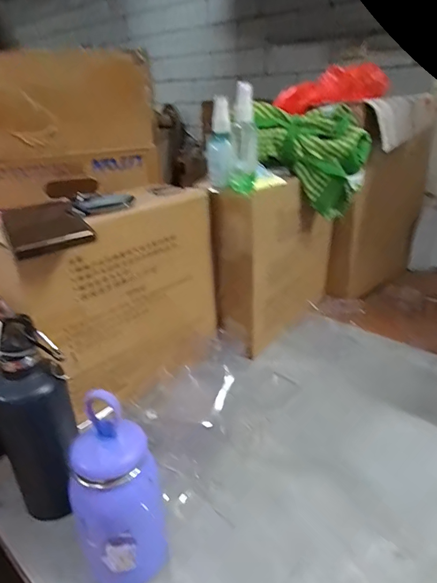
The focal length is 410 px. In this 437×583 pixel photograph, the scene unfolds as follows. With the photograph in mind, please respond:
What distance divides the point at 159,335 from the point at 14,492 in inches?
10.24

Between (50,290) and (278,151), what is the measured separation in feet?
1.377

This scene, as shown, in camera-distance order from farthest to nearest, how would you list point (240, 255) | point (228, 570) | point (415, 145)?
point (415, 145) > point (240, 255) > point (228, 570)

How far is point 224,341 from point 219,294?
78mm

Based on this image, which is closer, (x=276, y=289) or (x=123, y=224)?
(x=123, y=224)

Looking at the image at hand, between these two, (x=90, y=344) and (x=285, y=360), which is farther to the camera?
(x=285, y=360)

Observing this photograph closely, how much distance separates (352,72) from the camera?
0.751m

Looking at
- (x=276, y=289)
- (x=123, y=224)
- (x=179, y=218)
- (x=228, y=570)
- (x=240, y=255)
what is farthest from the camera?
(x=276, y=289)

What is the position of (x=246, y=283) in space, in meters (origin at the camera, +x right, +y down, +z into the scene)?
(0.043, -0.013, 0.636)

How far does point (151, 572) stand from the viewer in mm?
372

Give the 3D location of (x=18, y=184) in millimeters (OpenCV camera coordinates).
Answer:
(-335, -180, 691)

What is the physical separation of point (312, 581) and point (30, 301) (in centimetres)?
39.4

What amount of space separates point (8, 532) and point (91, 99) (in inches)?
24.24

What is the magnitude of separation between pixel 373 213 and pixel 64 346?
63.8cm

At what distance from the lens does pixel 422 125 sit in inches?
33.70

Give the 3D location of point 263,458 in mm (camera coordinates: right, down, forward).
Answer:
(55, 202, 498)

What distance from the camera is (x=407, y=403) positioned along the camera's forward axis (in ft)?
1.948

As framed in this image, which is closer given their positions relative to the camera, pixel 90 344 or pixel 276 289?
pixel 90 344

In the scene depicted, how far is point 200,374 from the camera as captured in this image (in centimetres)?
55.0

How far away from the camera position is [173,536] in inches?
16.16

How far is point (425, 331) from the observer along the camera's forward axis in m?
0.800

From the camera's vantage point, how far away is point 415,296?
2.826ft

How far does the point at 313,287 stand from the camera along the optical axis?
80.5 centimetres
